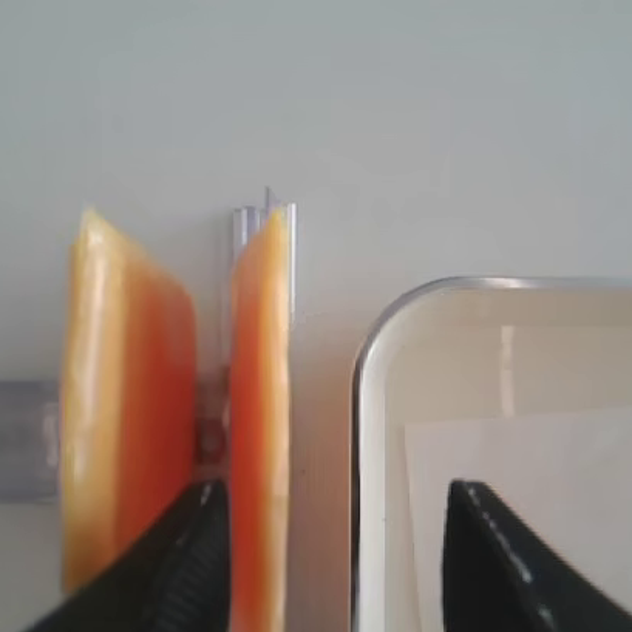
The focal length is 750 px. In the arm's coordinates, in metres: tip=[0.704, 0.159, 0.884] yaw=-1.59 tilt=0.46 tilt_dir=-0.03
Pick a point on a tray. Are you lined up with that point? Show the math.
Tray: at (465, 348)
Where the gripper would land: (331, 461)
Error right in the image ≈ 0.039 m
Error up in the image ≈ 0.033 m
Image right, in the arm's axes = (cos(yaw), sin(yaw)) = (cos(-1.59), sin(-1.59)) = (-0.019, -1.000)
Image up, in the arm's axes = (-sin(yaw), cos(yaw)) = (1.000, -0.019)
Move = error right × image right + error up × image up = 0.039 × (-0.019, -1.000) + 0.033 × (1.000, -0.019) = (0.032, -0.040) m
Target = tip + move = (0.704, 0.159) + (0.032, -0.040) = (0.736, 0.119) m
Distance to move = √(0.032² + (-0.040)²) = 0.051 m
Lined up (within 0.02 m)? 0.051 ≥ 0.02, so no
